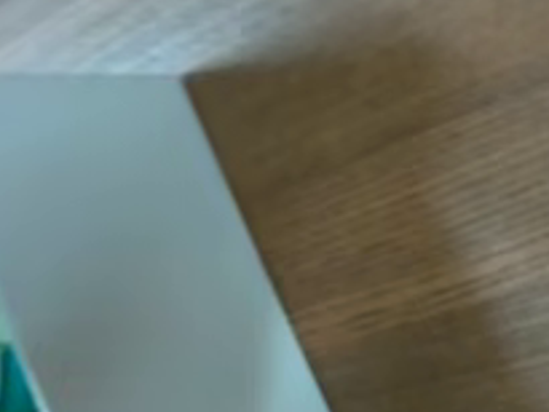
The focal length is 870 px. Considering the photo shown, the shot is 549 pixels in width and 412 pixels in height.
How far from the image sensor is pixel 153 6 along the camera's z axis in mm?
292

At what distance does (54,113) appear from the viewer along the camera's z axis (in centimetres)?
23.8

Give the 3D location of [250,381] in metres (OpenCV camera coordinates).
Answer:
(-0.006, 0.051, 0.254)

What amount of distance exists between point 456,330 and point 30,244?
119 millimetres

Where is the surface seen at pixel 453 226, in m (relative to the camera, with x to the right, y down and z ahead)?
(0.052, 0.006, 0.247)

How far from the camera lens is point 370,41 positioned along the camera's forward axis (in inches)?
9.96

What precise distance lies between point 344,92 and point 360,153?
19 mm

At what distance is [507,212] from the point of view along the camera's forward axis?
23.8 centimetres

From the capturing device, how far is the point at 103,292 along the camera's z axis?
22.5 cm

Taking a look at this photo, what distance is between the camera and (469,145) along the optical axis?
0.791 ft

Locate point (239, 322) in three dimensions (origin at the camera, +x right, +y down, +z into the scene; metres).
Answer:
(-0.009, 0.035, 0.261)

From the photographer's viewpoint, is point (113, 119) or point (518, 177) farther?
point (113, 119)

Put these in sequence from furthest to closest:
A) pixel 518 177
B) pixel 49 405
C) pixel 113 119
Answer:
1. pixel 113 119
2. pixel 518 177
3. pixel 49 405

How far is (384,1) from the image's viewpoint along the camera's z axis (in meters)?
0.249

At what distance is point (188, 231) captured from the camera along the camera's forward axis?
0.853 feet

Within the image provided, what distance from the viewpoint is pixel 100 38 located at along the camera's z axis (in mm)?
305

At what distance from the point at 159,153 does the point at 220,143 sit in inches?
1.03

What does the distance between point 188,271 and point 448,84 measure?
3.57 inches

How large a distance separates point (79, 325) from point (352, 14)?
116mm

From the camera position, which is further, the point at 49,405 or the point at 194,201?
the point at 194,201

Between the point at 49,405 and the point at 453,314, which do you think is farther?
the point at 453,314

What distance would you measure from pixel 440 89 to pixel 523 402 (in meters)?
0.093

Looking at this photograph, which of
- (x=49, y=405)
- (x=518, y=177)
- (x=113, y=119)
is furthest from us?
(x=113, y=119)
